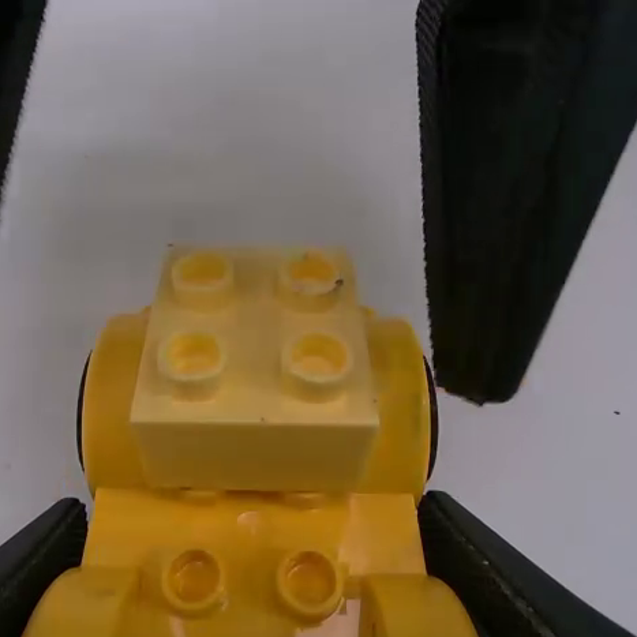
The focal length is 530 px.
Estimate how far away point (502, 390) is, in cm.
6.5
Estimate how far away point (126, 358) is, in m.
0.086
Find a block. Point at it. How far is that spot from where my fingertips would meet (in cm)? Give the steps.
Where the fingertips would meet: pixel (251, 525), depth ≈ 9.5 cm
Block: pixel (257, 394), depth ≈ 6.6 cm
Forward = object depth − fingertip depth = 6.6 − 9.5 = -2.9 cm
Right of the fingertips ≈ 0.1 cm
Down from the fingertips ≈ -2.7 cm
Distance = √(forward² + right² + down²) = √((-2.9)² + 0.1² + (-2.7)²) = 4.0 cm
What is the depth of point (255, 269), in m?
0.077
